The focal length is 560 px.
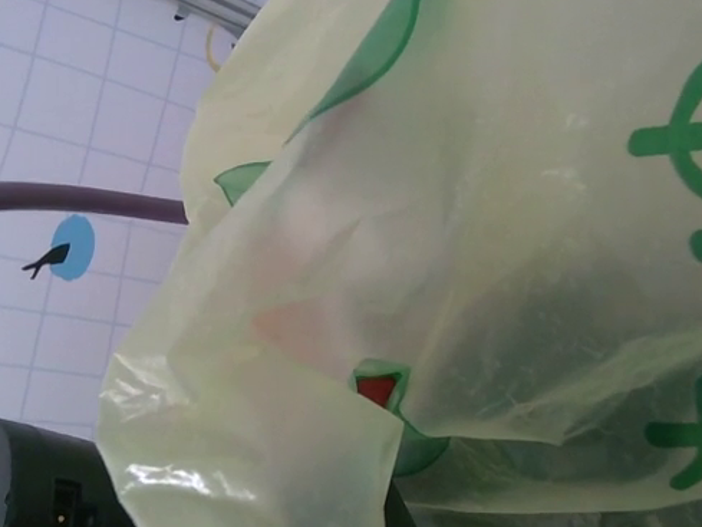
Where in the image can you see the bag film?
(527, 226)

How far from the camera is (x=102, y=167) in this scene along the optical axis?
727 mm

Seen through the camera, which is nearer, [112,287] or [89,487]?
[89,487]

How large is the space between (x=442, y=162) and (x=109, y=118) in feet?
2.34

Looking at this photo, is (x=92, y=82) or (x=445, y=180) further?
(x=92, y=82)

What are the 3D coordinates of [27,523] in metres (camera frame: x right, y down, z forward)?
(-0.058, 0.046, 0.097)

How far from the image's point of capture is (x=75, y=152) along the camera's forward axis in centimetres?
71.0

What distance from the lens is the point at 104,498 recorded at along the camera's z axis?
109 mm

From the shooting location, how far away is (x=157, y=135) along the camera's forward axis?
762 millimetres

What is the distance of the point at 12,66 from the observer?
67.5 centimetres

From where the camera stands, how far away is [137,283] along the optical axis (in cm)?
74.7

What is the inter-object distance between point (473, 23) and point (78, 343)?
712 mm

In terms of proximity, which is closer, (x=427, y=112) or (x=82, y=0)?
(x=427, y=112)

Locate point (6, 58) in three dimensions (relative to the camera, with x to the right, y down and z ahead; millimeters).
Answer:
(-415, -247, 673)

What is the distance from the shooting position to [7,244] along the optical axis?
2.206 feet

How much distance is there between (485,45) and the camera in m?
0.13

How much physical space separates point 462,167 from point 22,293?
70.4 cm

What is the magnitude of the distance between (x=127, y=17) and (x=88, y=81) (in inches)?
3.99
